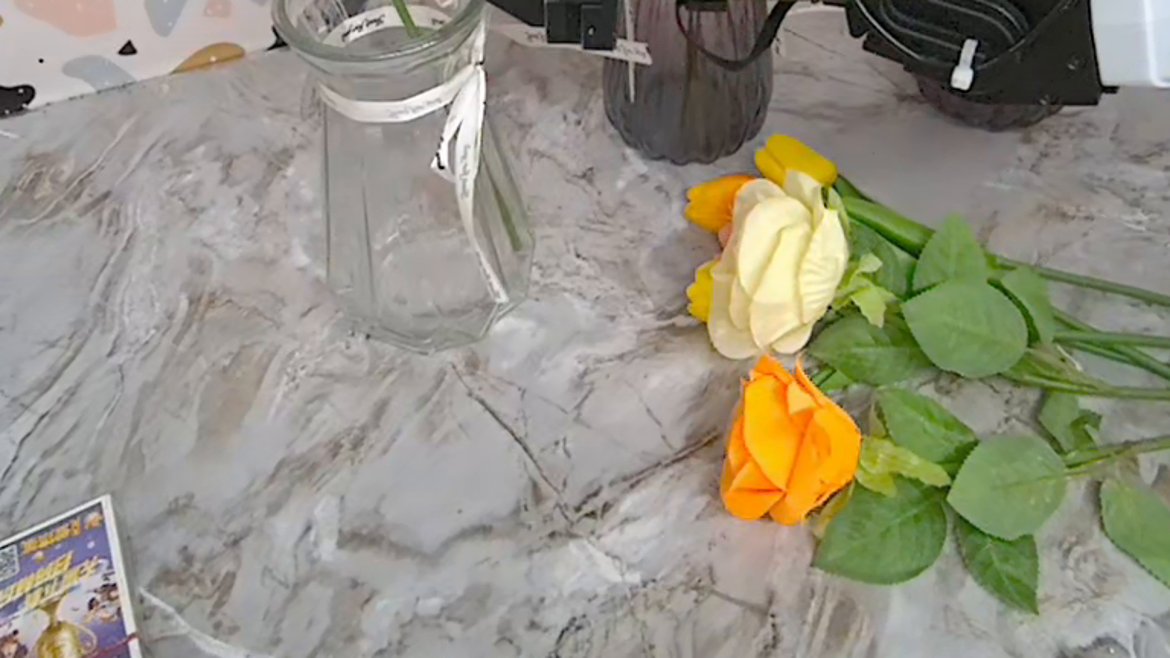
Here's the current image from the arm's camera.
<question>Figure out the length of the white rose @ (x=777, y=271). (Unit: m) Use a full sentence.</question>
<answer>In the real world, the longest dimension of the white rose @ (x=777, y=271) is about 0.083 meters.</answer>
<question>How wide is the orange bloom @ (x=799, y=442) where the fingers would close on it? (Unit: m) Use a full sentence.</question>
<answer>The estimated width of the orange bloom @ (x=799, y=442) is 0.053 meters.</answer>
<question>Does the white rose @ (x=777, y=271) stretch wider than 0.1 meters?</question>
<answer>No.</answer>
